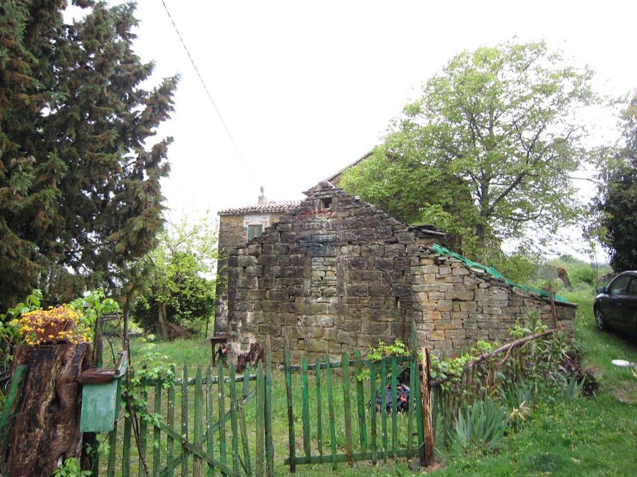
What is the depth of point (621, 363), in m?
6.605
